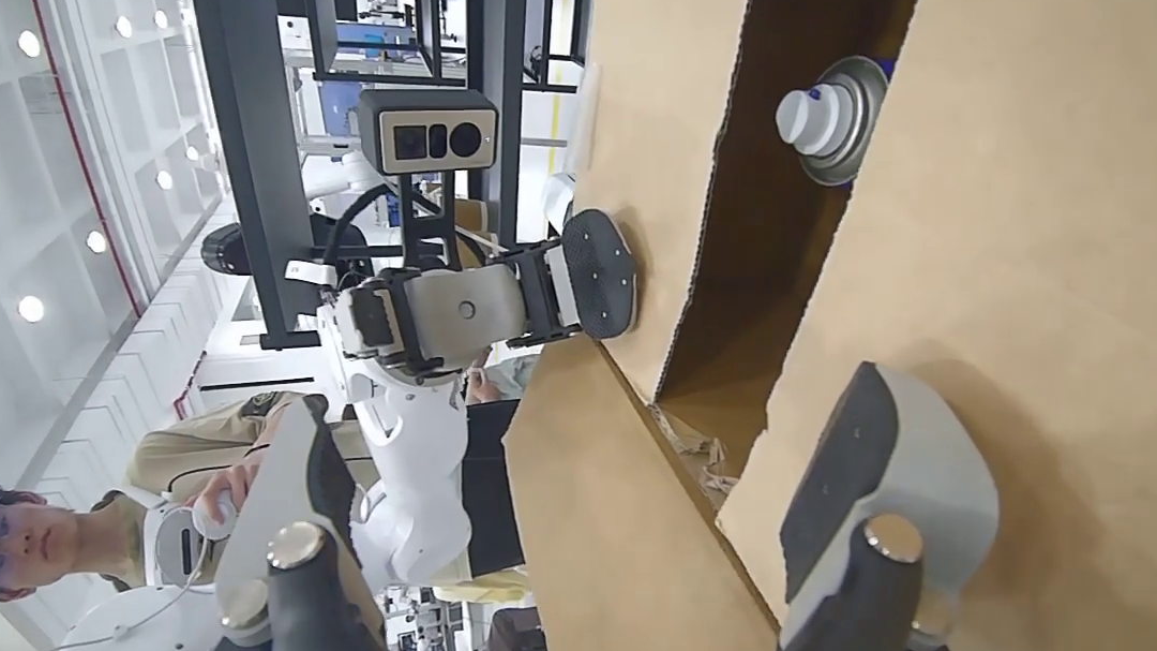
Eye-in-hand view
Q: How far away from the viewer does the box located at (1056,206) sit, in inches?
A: About 3.0 inches from the camera.
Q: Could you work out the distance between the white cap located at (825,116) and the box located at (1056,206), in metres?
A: 0.099 metres or so.
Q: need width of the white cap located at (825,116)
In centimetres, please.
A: Just about 2.6 centimetres.
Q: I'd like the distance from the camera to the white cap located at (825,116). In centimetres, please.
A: About 16.1 centimetres.
